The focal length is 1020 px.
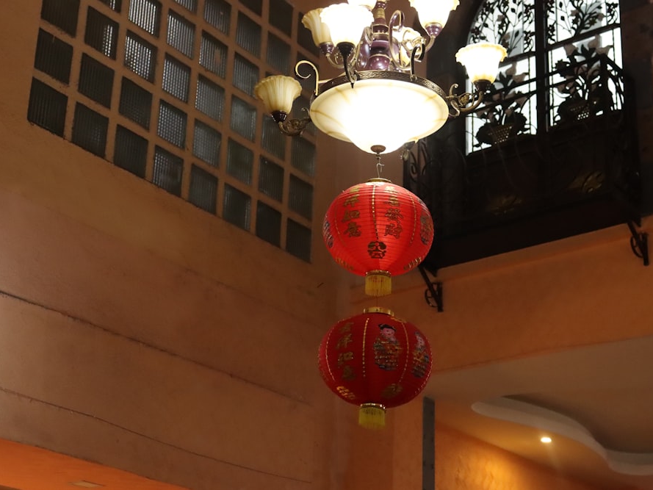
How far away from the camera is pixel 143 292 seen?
20.5 ft

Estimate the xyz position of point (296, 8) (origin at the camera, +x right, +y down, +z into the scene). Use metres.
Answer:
(-0.24, -1.88, 8.11)

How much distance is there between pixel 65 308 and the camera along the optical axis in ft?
18.9

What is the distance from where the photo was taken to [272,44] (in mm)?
7796

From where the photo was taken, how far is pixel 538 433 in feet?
26.1

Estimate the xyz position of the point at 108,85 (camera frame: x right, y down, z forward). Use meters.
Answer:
(-1.37, -1.00, 6.45)

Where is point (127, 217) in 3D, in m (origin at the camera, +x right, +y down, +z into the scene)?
(-1.22, -0.17, 6.28)

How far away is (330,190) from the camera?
793 centimetres

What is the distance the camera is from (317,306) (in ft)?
24.6

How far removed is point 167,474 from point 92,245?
4.69ft

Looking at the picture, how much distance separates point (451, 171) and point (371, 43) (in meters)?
2.62

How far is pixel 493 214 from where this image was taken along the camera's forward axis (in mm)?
6774

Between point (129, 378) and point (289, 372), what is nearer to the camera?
point (129, 378)

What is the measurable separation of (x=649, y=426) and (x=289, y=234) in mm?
3489

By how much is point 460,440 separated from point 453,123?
244 centimetres

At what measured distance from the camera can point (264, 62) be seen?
25.1 feet

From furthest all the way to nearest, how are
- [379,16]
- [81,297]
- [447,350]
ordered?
[447,350], [81,297], [379,16]

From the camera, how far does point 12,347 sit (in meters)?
5.42

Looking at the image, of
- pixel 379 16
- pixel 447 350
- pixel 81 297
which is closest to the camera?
pixel 379 16

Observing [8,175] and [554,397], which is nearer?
[8,175]

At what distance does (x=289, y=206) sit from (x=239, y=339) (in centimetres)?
122

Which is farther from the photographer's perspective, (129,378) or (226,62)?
(226,62)

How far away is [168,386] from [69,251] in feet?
3.40
